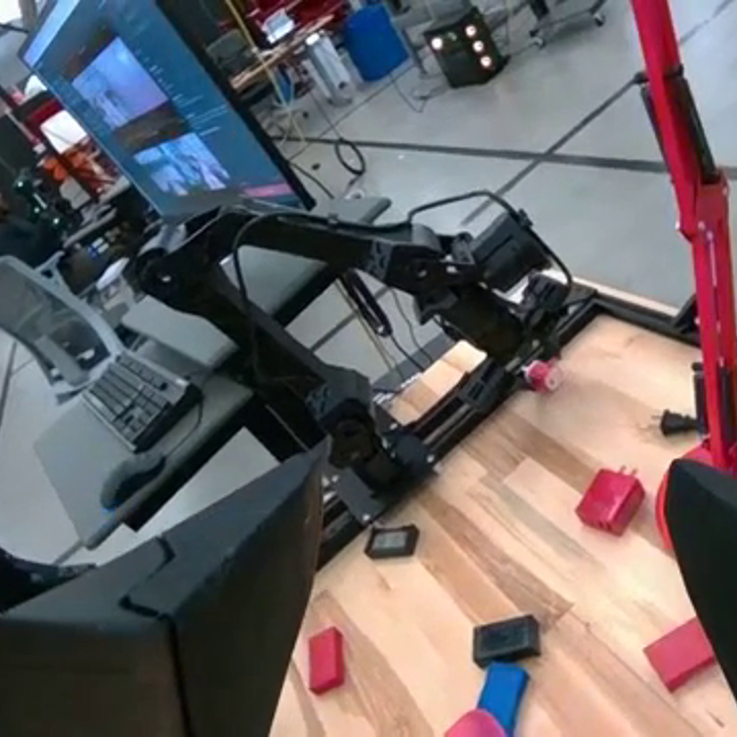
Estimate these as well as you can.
Teleop here, how wide is the red plug block seen at 613,498 so I can set the jaws? Roughly is fine. 49 millimeters
Tell me how far into the scene the red plug block seen at 613,498 sits, measured from the camera. Roughly is fine. 656 millimeters
What distance separates the monitor seen at 117,60 from the camera? Roughly is fine. 1020 millimeters
